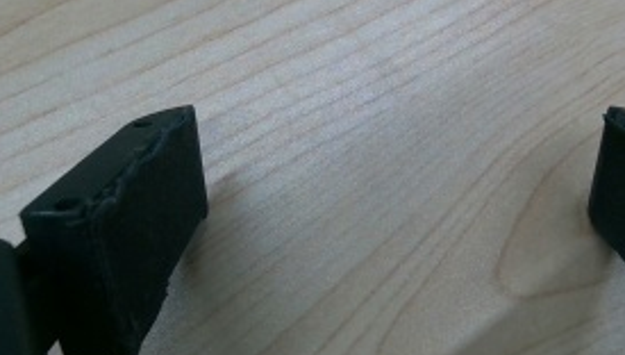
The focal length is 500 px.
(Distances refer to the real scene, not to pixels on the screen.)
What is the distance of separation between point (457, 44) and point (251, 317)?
0.08 m

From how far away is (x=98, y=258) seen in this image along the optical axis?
0.211 feet

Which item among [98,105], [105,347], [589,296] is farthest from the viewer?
[98,105]

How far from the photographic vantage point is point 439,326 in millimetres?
92

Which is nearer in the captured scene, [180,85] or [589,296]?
[589,296]

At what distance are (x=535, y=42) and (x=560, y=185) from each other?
3.7 cm

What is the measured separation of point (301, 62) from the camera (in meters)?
0.12

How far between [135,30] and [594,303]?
118 mm

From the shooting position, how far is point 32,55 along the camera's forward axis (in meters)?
0.12

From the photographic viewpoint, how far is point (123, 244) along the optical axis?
2.72 inches

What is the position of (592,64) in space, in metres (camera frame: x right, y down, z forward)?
(0.066, -0.027, 0.109)

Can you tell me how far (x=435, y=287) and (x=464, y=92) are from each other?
45 millimetres

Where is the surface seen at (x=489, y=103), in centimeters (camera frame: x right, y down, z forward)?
(4.0, -1.7, 10.7)

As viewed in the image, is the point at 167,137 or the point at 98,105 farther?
the point at 98,105

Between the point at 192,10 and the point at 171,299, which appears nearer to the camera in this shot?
the point at 171,299

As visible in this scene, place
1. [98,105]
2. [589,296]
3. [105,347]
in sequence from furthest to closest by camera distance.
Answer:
[98,105]
[589,296]
[105,347]

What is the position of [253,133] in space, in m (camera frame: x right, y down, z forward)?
(-0.013, -0.010, 0.109)

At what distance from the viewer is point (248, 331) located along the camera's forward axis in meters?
0.10

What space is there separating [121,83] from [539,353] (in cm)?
10.5

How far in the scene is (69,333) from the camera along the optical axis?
6.8 cm

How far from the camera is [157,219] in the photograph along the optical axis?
0.08 meters

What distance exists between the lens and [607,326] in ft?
0.29
